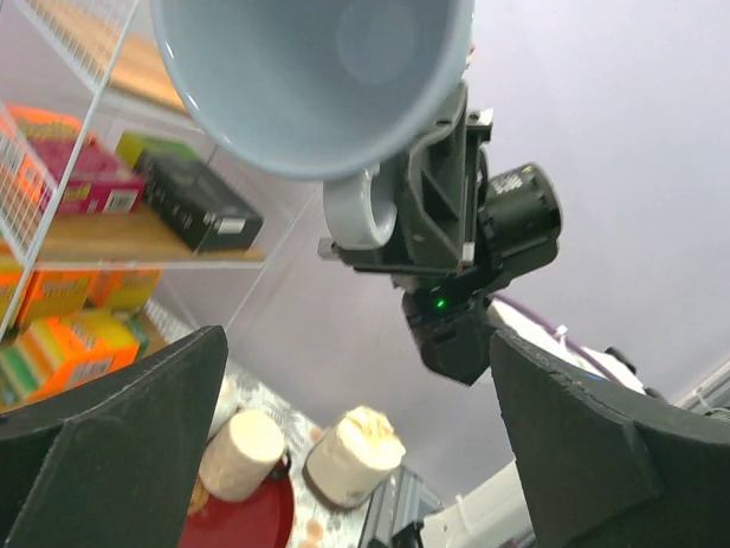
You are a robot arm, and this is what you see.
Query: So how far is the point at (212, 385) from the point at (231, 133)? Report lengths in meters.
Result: 0.073 m
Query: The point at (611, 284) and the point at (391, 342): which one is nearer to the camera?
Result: the point at (611, 284)
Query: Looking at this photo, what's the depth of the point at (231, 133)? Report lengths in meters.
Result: 0.131 m
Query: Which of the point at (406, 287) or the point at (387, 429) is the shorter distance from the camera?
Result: the point at (406, 287)
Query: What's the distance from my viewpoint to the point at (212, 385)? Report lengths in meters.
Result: 0.134 m
